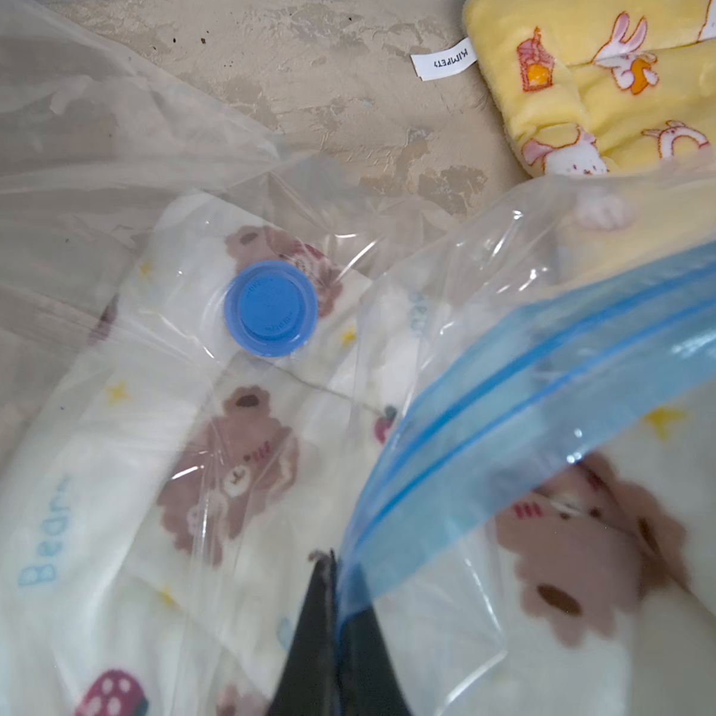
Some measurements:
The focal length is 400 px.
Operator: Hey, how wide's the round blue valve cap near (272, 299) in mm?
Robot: 54 millimeters
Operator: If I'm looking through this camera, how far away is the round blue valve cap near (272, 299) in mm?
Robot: 232 millimeters
